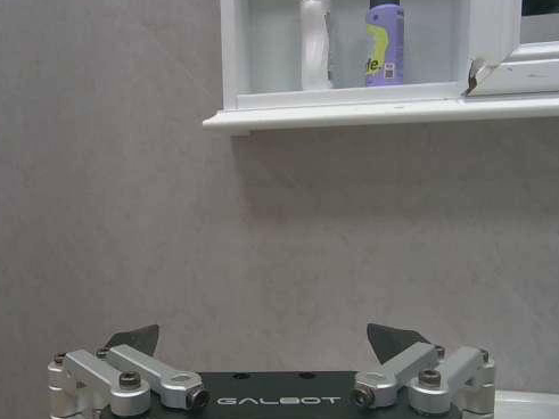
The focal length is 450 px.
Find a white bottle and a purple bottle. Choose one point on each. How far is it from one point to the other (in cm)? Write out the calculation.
White bottle: pixel (315, 1), depth ≈ 53.9 cm
Purple bottle: pixel (384, 18), depth ≈ 50.7 cm
Offset in the image plane ≈ 8.1 cm
Depth offset = 53.9 − 50.7 = 3.2 cm
Distance = √(offset in the image plane² + depth offset²) = √(8.1² + 3.2²) = 8.7 cm
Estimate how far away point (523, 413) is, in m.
0.579
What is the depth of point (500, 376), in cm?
60.7
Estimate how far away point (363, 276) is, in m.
0.631
